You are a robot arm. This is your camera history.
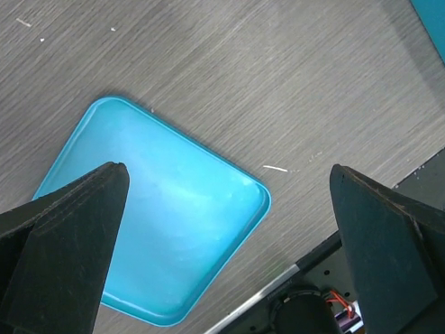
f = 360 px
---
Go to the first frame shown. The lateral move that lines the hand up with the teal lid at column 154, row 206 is 7 cm to the left.
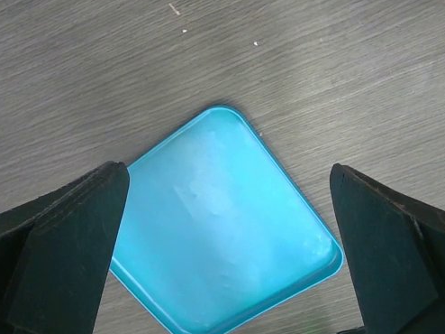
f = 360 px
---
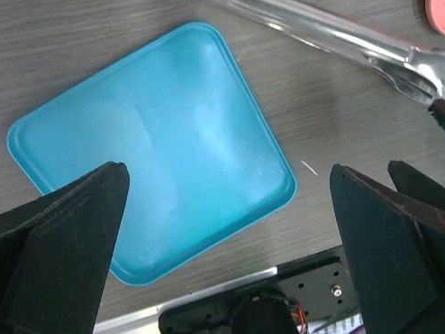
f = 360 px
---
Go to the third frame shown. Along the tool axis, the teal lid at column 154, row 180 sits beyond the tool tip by 8 cm.
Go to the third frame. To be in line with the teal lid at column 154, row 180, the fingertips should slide 7 cm to the left.
